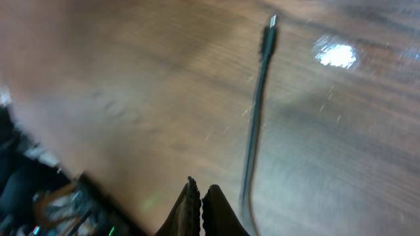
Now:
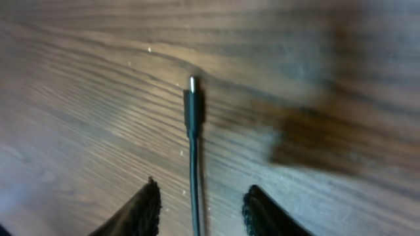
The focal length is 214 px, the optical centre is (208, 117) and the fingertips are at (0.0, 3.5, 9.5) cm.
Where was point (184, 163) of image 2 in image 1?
[248, 89]
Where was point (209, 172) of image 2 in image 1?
[270, 94]
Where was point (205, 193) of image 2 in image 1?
[263, 113]
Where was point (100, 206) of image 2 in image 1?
[162, 132]
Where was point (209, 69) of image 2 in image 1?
[290, 9]
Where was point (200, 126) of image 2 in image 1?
[272, 53]
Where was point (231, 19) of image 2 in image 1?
out of view
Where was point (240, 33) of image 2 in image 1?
out of view
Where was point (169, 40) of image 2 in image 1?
out of view
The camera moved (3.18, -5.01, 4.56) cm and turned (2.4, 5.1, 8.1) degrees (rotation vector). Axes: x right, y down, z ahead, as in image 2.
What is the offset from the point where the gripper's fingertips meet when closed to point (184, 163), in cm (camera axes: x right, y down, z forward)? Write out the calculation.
Match in image 1: (248, 89)
Lens distortion: small
Corrected for the turn = (248, 89) rotated by (-2.4, -5.1, -8.1) degrees = (225, 94)
Parallax in y = 94 - 163 = -69 px
Pixels from centre = 94 - 117 = -23 px
Depth = (focal length * move down - pixels from centre * move ahead) / parallax = (214 * (-5.01) - (-23) * 4.56) / (-69) = (-1072.14 - (-104.88)) / (-69) = -967.26 / (-69) = 14.0 cm
Right of the camera = (x - centre x) * depth / focal length = (184 - 208) * 14.0 / 214 = -1.6 cm
Down from the camera = (y - centre y) * depth / focal length = (163 - 117) * 14.0 / 214 = 3.0 cm
Offset = (right, down, depth) - fingertips = (-1.6, 3.0, 14.0) - (0.0, 3.5, 9.5) = (-1.6, -0.5, 4.5) cm
Would the fingertips close on that exact spot? no
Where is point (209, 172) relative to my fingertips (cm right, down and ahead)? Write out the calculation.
Match in image 1: (270, 94)
Lens distortion: small
Corrected for the turn = (270, 94) rotated by (-2.4, -5.1, -8.1) degrees = (247, 96)
Parallax in y = 96 - 172 = -76 px
Pixels from centre = 96 - 117 = -21 px
Depth = (focal length * move down - pixels from centre * move ahead) / parallax = (214 * (-5.01) - (-21) * 4.56) / (-76) = (-1072.14 - (-95.76)) / (-76) = -976.38 / (-76) = 12.8 cm
Right of the camera = (x - centre x) * depth / focal length = (209 - 208) * 12.8 / 214 = 0.1 cm
Down from the camera = (y - centre y) * depth / focal length = (172 - 117) * 12.8 / 214 = 3.3 cm
Offset = (right, down, depth) - fingertips = (0.1, 3.3, 12.8) - (0.0, 3.5, 9.5) = (0.1, -0.2, 3.3) cm
Would the fingertips close on that exact spot? no
